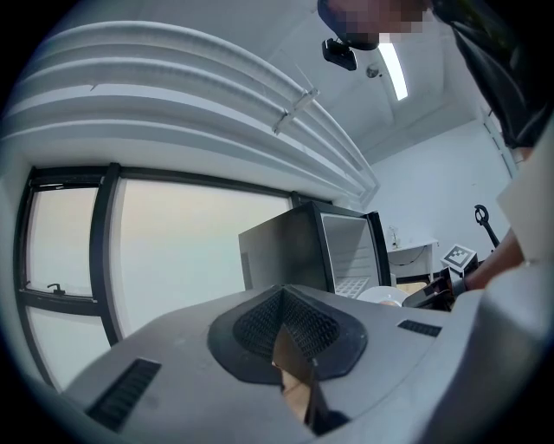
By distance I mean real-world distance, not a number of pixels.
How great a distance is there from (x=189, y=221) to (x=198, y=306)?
94.1cm

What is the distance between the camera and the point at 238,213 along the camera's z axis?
107.7 centimetres

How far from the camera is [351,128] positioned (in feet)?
6.94

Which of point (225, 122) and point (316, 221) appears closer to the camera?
point (316, 221)

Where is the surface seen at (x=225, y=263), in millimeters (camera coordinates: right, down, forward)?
(-394, 304, 891)

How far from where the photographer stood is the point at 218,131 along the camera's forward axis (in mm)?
783

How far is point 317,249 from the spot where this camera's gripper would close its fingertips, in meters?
0.12

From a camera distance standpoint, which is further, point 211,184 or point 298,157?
point 298,157

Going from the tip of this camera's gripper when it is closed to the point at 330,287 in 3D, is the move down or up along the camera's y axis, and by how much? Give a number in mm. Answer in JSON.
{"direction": "down", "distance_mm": 60}

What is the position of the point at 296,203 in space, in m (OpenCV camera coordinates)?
(0.199, -0.214, 1.525)

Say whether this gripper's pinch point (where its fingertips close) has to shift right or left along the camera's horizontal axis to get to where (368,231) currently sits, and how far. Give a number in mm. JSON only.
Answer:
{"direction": "right", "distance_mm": 355}

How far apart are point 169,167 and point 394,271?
3.29 metres

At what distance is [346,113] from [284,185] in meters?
1.95

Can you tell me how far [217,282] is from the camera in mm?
813

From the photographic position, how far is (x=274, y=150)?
1.10 meters

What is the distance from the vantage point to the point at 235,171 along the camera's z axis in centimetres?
96.6

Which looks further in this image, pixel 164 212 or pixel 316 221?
pixel 164 212

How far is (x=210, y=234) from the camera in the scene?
2.902 feet

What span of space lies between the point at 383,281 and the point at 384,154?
9.915 feet

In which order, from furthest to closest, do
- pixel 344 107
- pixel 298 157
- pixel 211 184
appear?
pixel 344 107 → pixel 298 157 → pixel 211 184

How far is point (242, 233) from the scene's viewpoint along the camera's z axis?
0.45m

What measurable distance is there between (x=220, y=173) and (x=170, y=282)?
0.85 metres

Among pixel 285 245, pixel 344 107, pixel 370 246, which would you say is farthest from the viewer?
pixel 344 107

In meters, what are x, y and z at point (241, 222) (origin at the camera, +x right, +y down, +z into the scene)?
(-0.315, 0.008, 1.072)

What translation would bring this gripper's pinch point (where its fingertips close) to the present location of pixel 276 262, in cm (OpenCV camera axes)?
(-1.5, 4.3, 19.2)

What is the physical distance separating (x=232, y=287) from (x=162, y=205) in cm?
75.8

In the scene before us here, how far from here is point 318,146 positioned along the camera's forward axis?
3.622ft
